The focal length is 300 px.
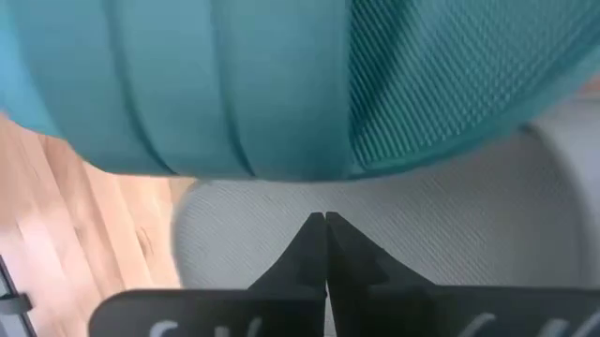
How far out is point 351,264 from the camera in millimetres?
69

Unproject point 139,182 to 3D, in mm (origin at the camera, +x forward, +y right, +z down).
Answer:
(341, -179, 12)

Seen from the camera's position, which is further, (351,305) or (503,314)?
(351,305)

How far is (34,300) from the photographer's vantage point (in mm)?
430

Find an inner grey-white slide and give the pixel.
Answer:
[281, 225]

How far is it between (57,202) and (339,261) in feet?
1.418

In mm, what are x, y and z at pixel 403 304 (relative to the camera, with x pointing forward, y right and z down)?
(45, 16, 20)

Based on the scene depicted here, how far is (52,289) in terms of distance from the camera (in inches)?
16.35

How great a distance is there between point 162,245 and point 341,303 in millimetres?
328

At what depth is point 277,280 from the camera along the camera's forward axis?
2.37 inches

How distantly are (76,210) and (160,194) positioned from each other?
128 millimetres

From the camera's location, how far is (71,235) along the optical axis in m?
0.384

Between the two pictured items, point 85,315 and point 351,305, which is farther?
point 85,315

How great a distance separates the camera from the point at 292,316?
0.116 feet

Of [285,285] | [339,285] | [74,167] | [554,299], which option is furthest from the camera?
[74,167]

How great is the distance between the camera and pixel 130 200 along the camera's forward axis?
1.148 feet

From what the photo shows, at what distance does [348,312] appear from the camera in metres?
0.073

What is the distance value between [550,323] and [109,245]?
1.425 ft
